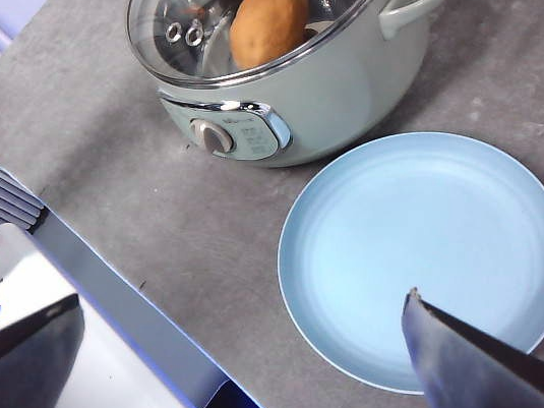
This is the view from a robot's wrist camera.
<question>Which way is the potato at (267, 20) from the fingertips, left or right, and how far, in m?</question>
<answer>right 0.020</answer>
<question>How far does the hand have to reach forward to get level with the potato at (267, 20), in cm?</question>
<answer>30.3</answer>
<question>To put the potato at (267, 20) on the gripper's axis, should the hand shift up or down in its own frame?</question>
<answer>up</answer>
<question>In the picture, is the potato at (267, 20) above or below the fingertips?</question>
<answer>above</answer>
